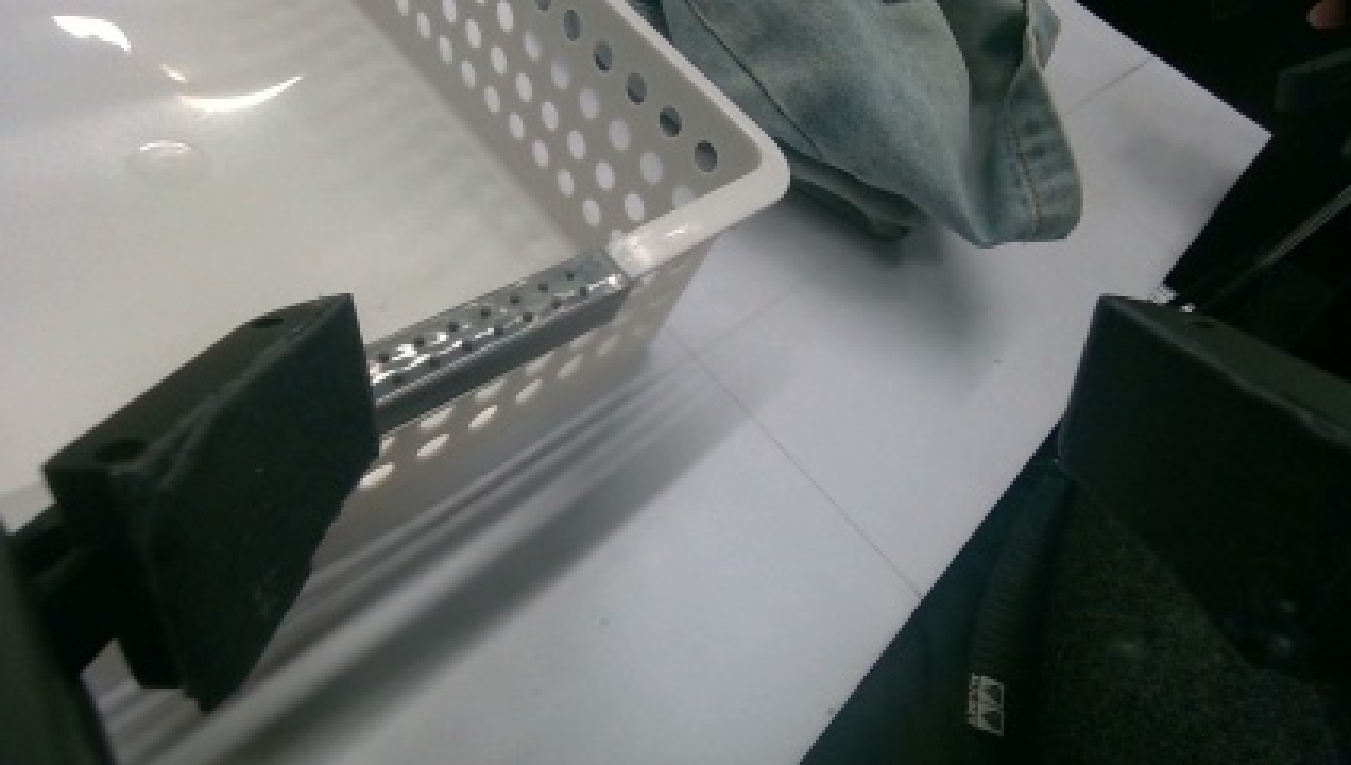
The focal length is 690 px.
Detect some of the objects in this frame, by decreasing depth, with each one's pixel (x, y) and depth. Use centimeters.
1. blue denim cloth: [896, 116], 24.3 cm
2. white plastic basket: [176, 176], 21.2 cm

